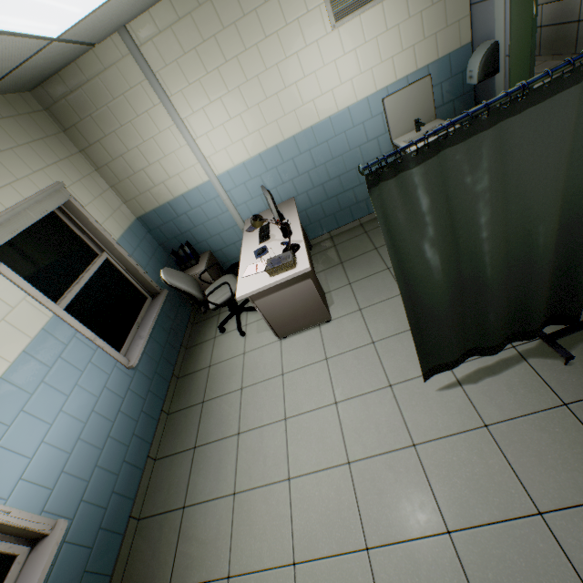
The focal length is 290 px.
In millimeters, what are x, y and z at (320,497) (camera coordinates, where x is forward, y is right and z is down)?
(2127, 209, 1505)

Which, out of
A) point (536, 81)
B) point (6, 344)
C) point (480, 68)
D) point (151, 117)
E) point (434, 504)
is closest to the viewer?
point (536, 81)

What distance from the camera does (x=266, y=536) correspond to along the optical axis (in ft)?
6.87

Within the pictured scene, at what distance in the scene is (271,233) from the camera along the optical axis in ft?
12.1

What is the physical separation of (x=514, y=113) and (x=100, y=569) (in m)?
3.84

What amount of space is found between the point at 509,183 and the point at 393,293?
75.9 inches

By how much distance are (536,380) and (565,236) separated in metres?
1.05

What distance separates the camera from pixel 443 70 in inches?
138

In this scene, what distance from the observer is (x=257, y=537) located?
2113 mm

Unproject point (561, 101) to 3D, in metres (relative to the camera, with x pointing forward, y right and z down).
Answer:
(1.21, 1.12, -0.79)

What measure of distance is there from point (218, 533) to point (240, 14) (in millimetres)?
4855

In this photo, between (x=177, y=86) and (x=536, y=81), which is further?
(x=177, y=86)

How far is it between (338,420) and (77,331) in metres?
2.55

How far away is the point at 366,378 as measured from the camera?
2.65m

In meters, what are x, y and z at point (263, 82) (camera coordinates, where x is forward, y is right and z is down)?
(3.43, -0.33, -2.46)

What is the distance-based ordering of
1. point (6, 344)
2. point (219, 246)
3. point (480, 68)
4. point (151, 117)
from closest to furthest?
point (6, 344), point (480, 68), point (151, 117), point (219, 246)

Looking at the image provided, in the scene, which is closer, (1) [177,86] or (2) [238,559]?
(2) [238,559]

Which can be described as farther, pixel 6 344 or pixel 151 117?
pixel 151 117

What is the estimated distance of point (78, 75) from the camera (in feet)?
10.7

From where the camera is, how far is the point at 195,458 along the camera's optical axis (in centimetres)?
281

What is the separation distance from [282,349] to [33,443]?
2.22 m

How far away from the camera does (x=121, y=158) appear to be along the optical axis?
12.5ft

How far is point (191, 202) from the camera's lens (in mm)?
4227
